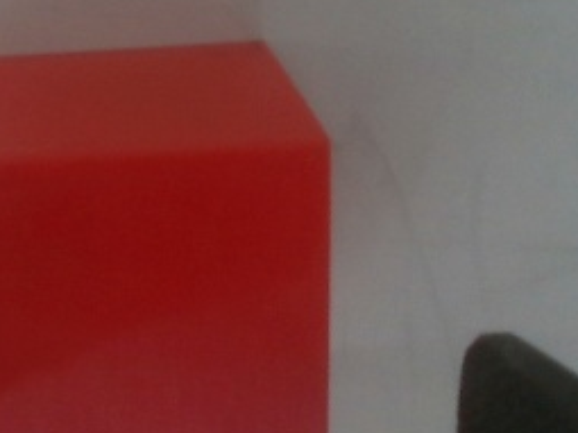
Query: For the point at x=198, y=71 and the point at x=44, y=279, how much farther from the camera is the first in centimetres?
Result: Along the optical axis, the point at x=198, y=71 is offset behind the point at x=44, y=279 by 3.2 cm.
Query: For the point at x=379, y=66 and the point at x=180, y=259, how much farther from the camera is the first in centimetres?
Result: Along the optical axis, the point at x=379, y=66 is offset behind the point at x=180, y=259 by 5.0 cm.
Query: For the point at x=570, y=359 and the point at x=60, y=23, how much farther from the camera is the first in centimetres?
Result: Along the optical axis, the point at x=570, y=359 is offset behind the point at x=60, y=23 by 3.5 cm.
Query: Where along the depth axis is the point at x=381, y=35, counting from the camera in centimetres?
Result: From the lens, the point at x=381, y=35 is about 16.1 cm away.
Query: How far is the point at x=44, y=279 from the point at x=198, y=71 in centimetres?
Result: The distance separating the point at x=44, y=279 and the point at x=198, y=71 is roughly 4.4 cm.
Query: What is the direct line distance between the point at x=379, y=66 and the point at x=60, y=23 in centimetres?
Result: The distance separating the point at x=379, y=66 and the point at x=60, y=23 is roughly 5.0 cm.
